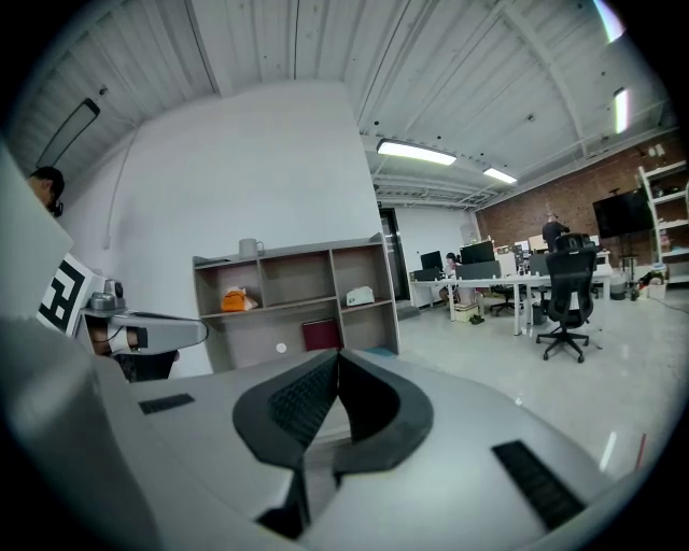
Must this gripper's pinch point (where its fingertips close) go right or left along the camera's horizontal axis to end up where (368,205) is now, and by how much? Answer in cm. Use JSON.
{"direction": "right", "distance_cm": 14.7}

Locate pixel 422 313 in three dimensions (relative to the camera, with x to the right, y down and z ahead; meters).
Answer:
(1.796, 0.959, 3.466)

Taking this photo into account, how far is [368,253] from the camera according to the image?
0.866 metres

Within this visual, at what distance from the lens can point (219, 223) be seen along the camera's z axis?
2.327 feet

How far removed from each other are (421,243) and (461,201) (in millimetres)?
1791

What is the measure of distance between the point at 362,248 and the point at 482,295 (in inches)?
120.01

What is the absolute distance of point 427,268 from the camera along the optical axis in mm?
3198

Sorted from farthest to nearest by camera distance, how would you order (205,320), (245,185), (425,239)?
(425,239) > (245,185) > (205,320)

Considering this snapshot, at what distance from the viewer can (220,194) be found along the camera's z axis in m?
0.718

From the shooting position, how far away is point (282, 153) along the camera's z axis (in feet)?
2.657

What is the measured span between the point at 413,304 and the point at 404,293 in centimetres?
34.2

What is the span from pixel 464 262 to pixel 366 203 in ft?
7.675

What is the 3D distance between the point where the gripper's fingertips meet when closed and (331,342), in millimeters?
709

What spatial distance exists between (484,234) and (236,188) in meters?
5.732

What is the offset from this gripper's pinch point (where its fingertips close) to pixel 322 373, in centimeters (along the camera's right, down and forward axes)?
(-0.6, 0.8, -2.0)

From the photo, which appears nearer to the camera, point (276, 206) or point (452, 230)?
point (276, 206)

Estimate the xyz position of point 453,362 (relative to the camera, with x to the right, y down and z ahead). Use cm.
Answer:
(120.0, 99.0, 145.2)

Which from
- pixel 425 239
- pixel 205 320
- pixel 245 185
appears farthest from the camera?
pixel 425 239

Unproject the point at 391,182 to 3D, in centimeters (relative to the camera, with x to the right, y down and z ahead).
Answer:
(87.3, -167.0, 274.0)

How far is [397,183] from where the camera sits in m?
2.785

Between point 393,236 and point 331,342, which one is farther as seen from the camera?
point 393,236

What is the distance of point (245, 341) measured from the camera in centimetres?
70.1

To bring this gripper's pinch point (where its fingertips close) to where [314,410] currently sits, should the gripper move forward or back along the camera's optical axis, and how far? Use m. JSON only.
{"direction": "back", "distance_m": 0.030}

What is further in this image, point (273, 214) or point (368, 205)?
point (368, 205)

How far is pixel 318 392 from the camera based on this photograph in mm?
81

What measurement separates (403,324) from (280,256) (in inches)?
117.86

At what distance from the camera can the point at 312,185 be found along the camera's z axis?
2.723 ft
